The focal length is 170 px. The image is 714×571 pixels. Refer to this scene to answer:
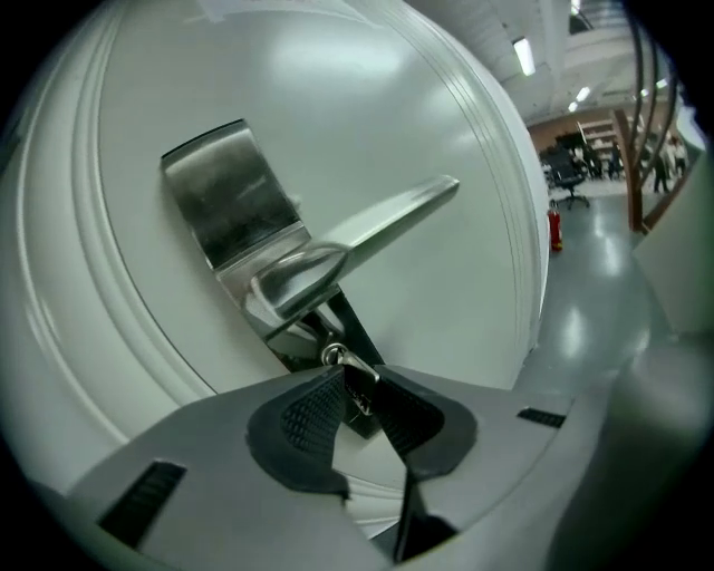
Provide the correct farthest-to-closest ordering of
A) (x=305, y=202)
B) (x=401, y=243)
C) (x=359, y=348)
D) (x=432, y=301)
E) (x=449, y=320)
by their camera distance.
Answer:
(x=449, y=320)
(x=432, y=301)
(x=401, y=243)
(x=359, y=348)
(x=305, y=202)

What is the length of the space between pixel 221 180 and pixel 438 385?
165mm

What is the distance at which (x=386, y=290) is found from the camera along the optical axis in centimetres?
15.7

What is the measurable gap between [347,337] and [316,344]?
1.04 inches

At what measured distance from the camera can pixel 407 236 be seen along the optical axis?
0.545 feet

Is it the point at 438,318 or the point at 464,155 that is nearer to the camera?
the point at 438,318

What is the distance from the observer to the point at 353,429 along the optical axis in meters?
0.14

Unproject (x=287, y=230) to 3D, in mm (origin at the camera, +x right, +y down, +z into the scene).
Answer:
(-47, -36, 104)

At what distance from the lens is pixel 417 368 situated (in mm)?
189

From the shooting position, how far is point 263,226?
0.314 ft

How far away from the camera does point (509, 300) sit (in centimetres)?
35.8

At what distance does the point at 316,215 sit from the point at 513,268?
522mm

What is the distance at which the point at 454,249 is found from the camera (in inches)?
8.27

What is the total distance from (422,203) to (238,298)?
4.70 inches

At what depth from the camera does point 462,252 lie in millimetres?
221

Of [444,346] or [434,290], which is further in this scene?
[444,346]

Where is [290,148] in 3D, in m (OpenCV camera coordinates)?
(-0.053, -0.107, 0.105)
